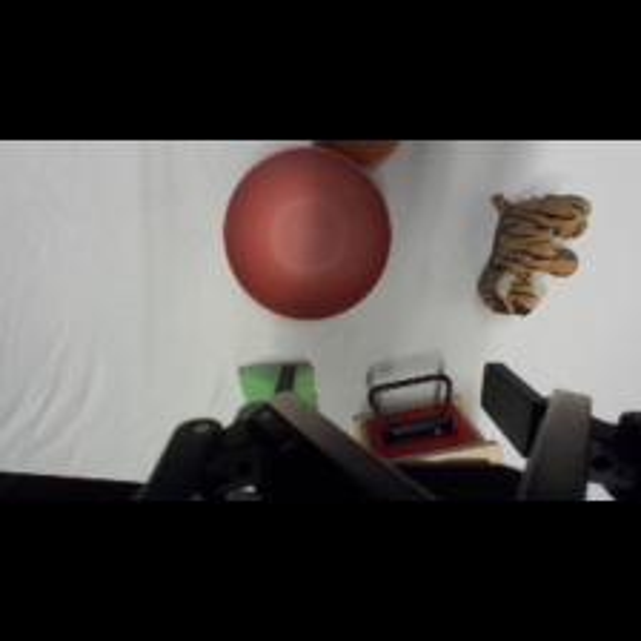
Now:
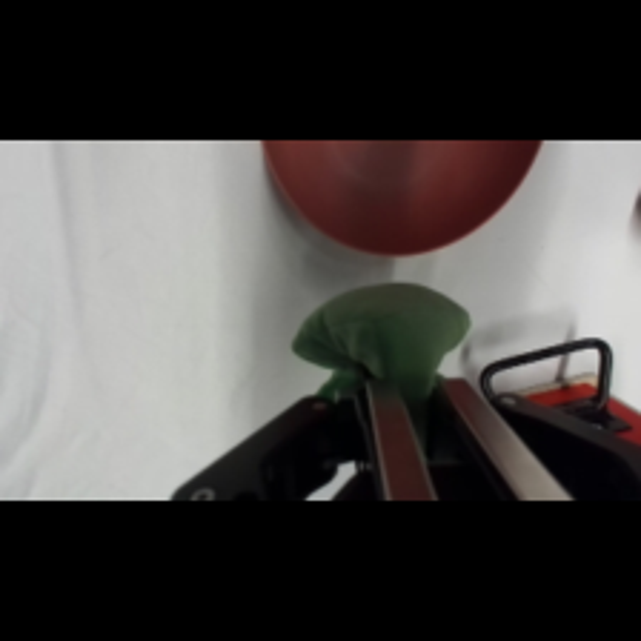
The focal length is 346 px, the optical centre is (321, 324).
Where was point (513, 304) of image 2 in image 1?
[399, 347]
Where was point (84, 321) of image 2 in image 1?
[115, 347]
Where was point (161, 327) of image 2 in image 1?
[165, 353]
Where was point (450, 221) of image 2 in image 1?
[341, 299]
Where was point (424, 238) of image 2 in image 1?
[324, 309]
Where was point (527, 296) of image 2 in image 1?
[408, 342]
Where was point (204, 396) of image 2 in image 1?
[191, 399]
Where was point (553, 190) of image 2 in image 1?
[420, 276]
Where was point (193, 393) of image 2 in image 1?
[184, 397]
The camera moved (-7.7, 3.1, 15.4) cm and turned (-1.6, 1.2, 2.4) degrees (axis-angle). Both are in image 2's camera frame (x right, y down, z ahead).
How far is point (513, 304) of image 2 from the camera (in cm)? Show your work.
In image 1: (399, 347)
Lens distortion: small
Without the rotation = (399, 347) rotated by (1.6, -1.2, -2.4) degrees = (392, 334)
Disparity in x = 392 - 513 = -121 px
Pixels from centre = 392 - 321 = 71 px
Depth = (focal length · move right - pixels from centre · move ahead) / disparity = (346 · (-7.7) - 71 · 15.4) / (-121) = (-2664.2 - 1093.4) / (-121) = -3757.6 / (-121) = 31.1 cm
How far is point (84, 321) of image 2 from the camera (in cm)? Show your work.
In image 1: (115, 347)
Lens distortion: small
Without the rotation = (115, 347) rotated by (1.6, -1.2, -2.4) degrees = (106, 346)
Disparity in y = 346 - 321 = 25 px
Pixels from centre = 346 - 324 = 22 px
Depth = (focal length · move down - pixels from centre · move ahead) / disparity = (346 · 3.1 - 22 · 15.4) / 25 = (1072.6 - 338.8) / 25 = 733.8 / 25 = 29.4 cm
